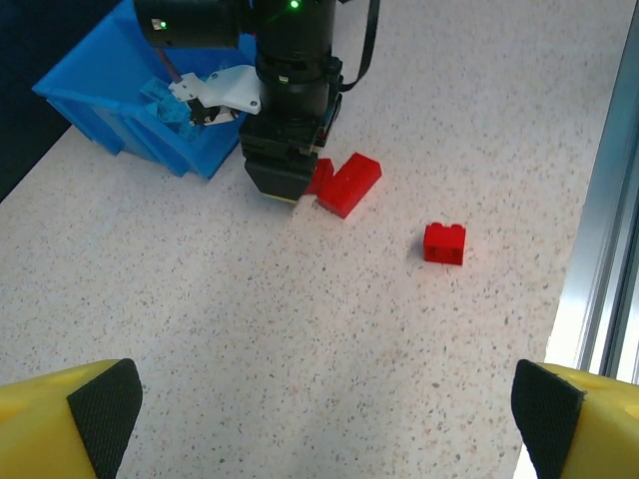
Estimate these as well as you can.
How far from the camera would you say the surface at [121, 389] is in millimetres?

87 mm

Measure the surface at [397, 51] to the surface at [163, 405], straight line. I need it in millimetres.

474 mm

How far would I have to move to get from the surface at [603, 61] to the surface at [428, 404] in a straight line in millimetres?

384 mm

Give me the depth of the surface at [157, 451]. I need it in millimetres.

319 mm

